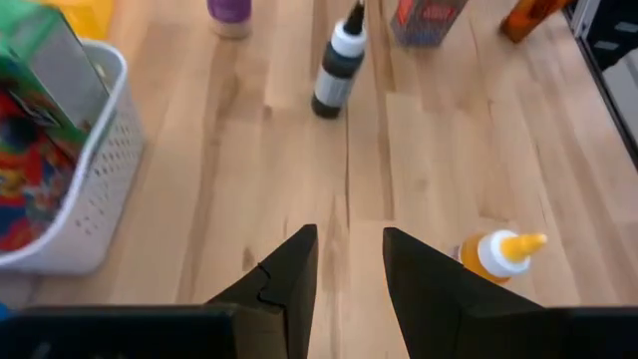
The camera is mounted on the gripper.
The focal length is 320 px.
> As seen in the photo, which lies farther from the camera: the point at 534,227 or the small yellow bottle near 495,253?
The point at 534,227.
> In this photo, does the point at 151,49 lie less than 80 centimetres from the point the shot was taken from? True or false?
True.
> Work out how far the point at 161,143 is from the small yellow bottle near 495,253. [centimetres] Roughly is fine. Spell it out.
Twenty-seven centimetres.
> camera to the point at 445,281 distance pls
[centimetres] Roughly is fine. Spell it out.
Seven centimetres.
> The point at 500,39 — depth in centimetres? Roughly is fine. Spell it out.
Forty-five centimetres.
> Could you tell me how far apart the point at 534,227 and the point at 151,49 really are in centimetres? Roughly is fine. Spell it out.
Forty-three centimetres.
